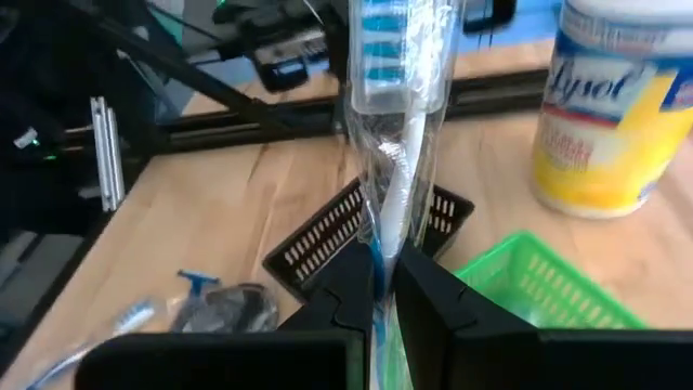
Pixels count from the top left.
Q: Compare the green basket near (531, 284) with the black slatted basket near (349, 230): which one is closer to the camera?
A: green basket
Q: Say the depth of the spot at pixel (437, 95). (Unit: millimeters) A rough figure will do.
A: 98
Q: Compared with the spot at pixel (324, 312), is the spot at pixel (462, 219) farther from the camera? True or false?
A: true
